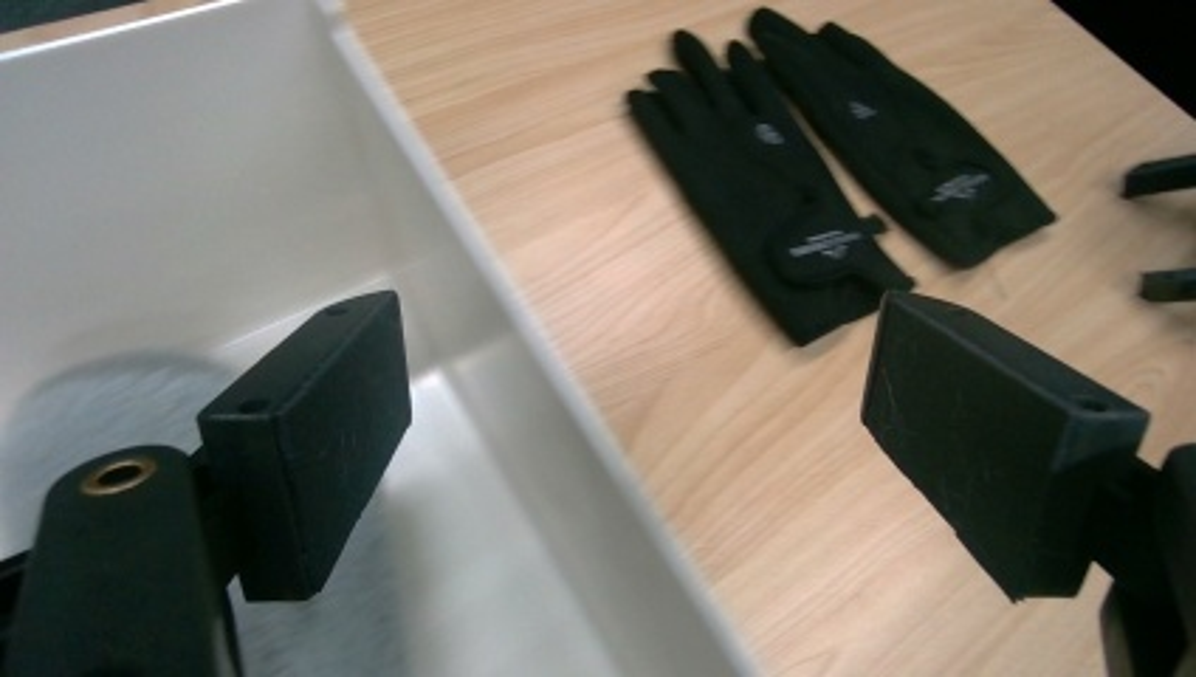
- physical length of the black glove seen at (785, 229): 0.178 metres
